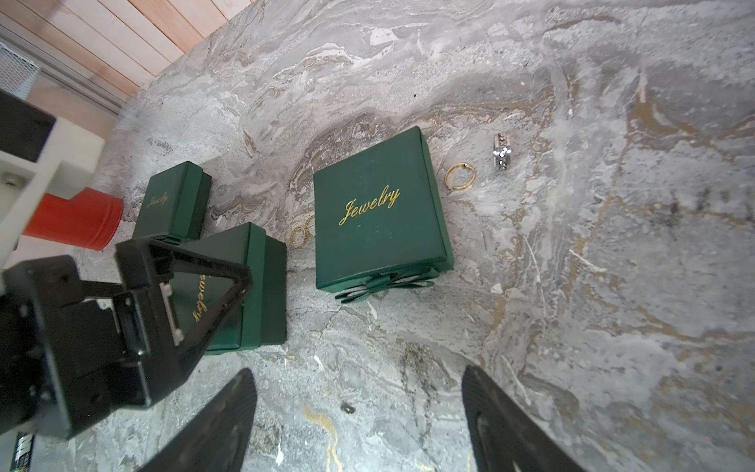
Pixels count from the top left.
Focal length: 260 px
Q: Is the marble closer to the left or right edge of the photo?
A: right
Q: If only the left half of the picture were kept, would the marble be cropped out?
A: yes
